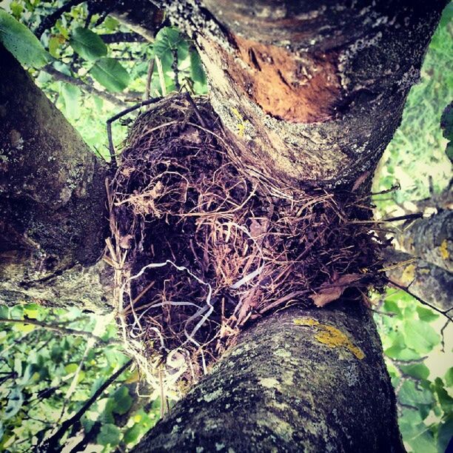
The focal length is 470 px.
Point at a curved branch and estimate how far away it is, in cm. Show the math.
Position in the image: (79, 414)
Edge pixels: (42, 451), (131, 360)
Size in the image = √((131 − 42)² + (451 − 360)²) = 127 px
Actual size ≈ 11.0 cm
Distance = focal length × actual size / size in the image = 470 × 11.0 / 127 = 40.7 cm
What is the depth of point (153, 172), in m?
0.360
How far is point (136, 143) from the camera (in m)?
0.381
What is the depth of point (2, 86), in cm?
28.6
